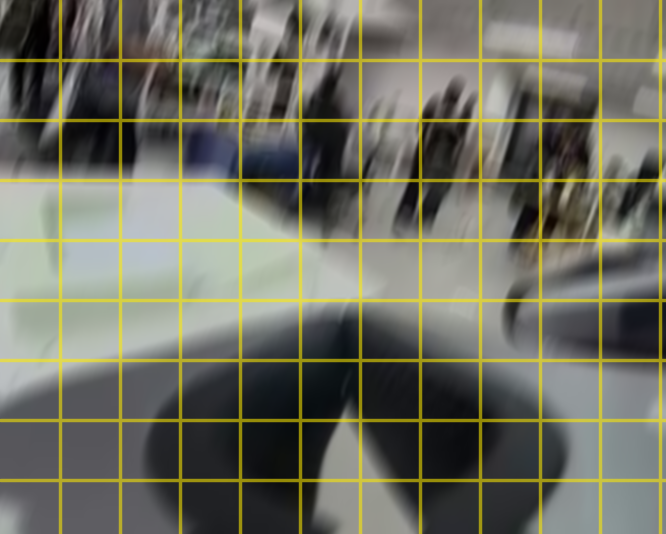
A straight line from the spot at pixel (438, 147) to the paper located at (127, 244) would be 2.88 meters long.
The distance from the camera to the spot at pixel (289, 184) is 2.63 meters.
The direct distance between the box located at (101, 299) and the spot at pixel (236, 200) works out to 0.56 meters.
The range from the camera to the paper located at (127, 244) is 0.58 meters.
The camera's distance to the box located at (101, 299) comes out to 0.40 meters.
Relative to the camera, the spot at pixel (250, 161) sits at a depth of 2.13 meters.
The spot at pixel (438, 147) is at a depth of 2.91 meters.
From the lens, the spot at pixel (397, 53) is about 4.87 meters away.
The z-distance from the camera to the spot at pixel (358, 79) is 5.21 meters.
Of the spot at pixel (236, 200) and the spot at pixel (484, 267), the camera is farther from the spot at pixel (484, 267).
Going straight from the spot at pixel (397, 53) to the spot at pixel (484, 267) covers 3.95 meters.
